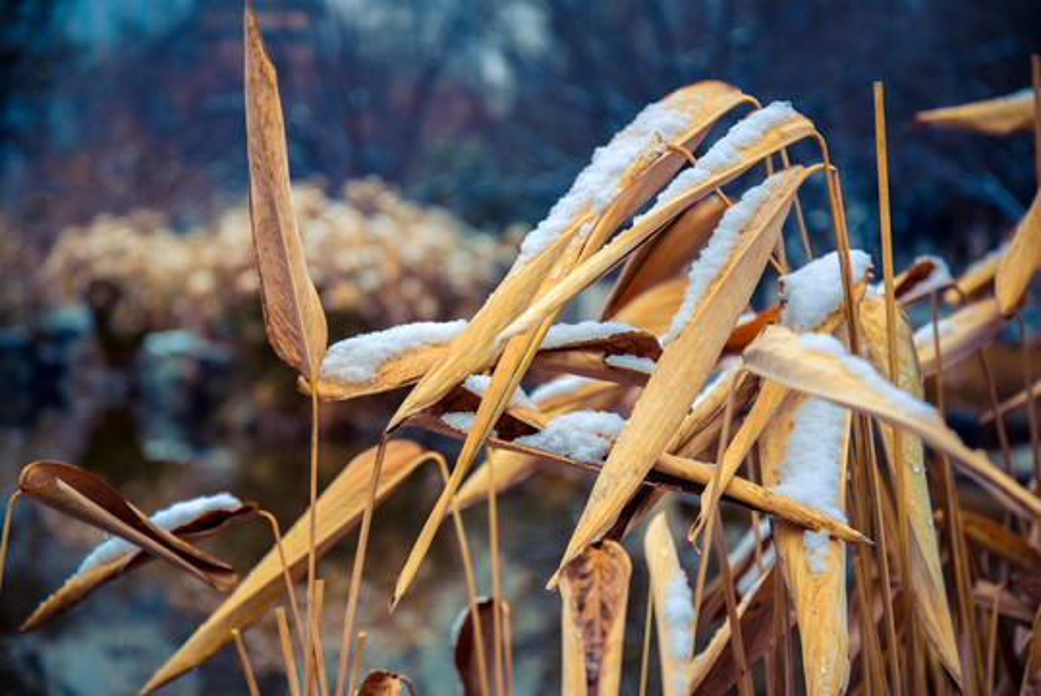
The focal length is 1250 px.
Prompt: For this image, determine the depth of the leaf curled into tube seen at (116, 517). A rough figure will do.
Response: 0.77m

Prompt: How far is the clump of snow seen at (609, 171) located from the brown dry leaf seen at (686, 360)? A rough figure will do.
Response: 0.15m

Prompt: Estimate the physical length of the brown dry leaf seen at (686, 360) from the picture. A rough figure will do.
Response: 0.25m

